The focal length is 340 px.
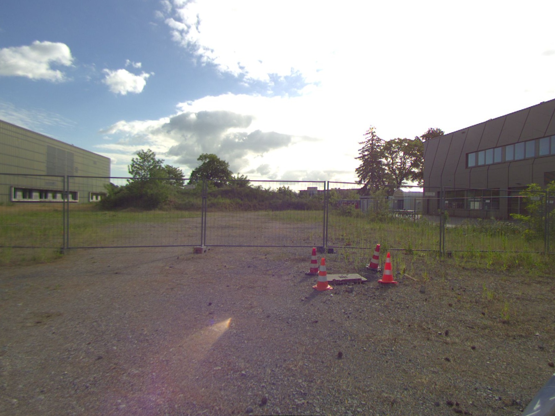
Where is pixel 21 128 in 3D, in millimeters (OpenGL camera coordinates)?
(-33286, 9929, -45771)

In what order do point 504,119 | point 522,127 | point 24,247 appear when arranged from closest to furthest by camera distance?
point 24,247, point 522,127, point 504,119

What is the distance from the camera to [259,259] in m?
8.40

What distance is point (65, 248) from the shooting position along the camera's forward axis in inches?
360

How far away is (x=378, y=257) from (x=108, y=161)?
7942 centimetres

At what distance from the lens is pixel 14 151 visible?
4449 centimetres

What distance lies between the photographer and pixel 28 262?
311 inches

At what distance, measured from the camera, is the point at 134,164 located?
45052mm

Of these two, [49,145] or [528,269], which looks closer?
[528,269]

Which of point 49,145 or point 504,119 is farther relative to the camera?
point 49,145

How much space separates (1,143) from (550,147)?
58.2 meters

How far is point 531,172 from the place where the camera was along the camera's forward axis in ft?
97.7

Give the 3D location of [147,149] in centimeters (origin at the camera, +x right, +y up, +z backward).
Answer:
(-1686, 726, -4517)

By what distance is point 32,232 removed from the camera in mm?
13192

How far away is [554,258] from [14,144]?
54703mm

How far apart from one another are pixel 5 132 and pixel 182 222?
3523 cm

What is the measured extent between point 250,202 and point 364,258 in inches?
2116

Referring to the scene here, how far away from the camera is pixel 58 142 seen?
181ft

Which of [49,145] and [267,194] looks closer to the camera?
[49,145]

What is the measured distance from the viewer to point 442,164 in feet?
141

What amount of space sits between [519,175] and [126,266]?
35156mm

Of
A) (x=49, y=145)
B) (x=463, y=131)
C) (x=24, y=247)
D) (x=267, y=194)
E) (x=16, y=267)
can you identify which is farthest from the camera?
(x=267, y=194)

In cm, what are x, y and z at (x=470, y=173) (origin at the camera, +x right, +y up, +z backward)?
(2163, 377, -3798)
